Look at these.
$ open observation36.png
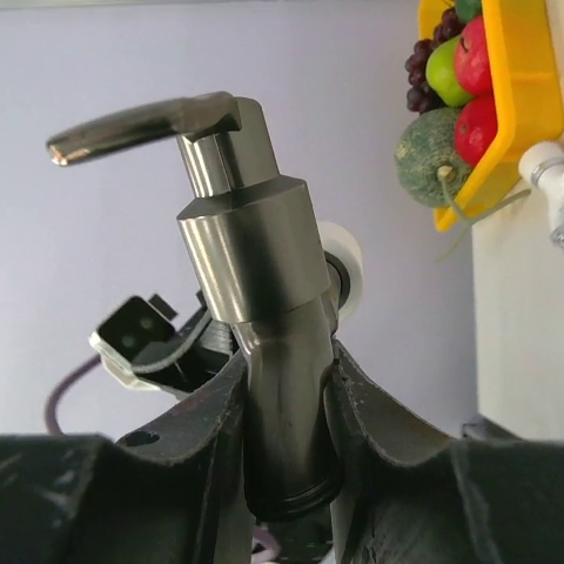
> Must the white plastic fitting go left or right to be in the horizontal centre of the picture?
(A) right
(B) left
(B) left
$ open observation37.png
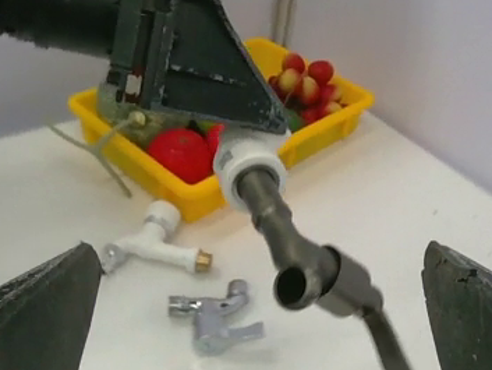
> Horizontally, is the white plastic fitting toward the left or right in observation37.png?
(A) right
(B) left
(B) left
